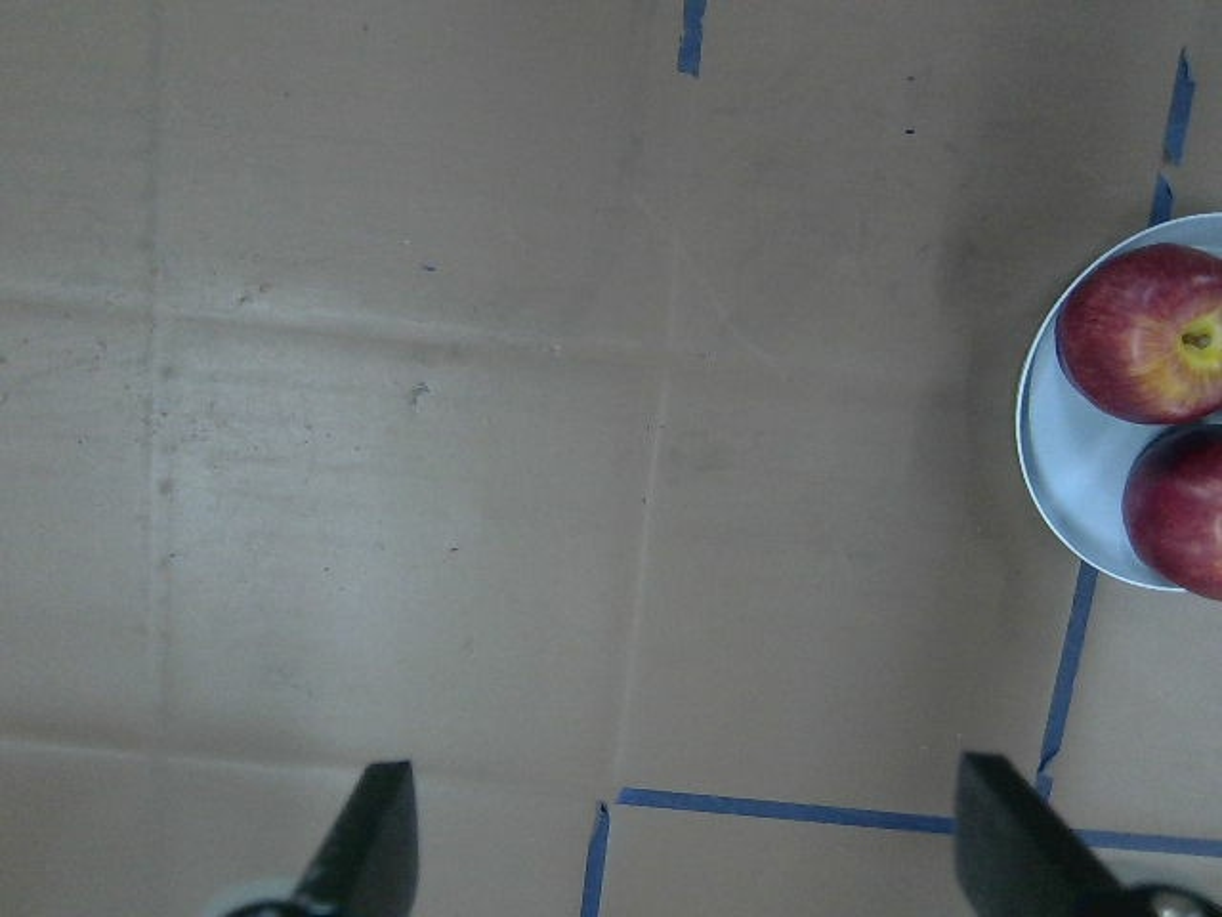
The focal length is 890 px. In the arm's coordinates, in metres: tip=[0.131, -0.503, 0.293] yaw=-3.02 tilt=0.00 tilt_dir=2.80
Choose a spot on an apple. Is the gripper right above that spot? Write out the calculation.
Apple: pixel (1138, 325)
Where the gripper would land: (637, 506)
Offset right in the picture ≈ 0.211 m
Offset up in the picture ≈ 0.085 m
Picture right, in the arm's axes = (cos(yaw), sin(yaw)) = (cos(-3.02), sin(-3.02)) = (-0.993, -0.121)
Picture up, in the arm's axes = (-sin(yaw), cos(yaw)) = (0.121, -0.993)
Move = offset right × picture right + offset up × picture up = 0.211 × (-0.993, -0.121) + 0.085 × (0.121, -0.993) = (-0.199, -0.110) m
Target = tip + move = (0.131, -0.503) + (-0.199, -0.110) = (-0.068, -0.613) m
Length of the move = √((-0.199)² + (-0.110)²) = 0.227 m
Lined up (within 0.02 m)? 0.227 ≥ 0.02, so no
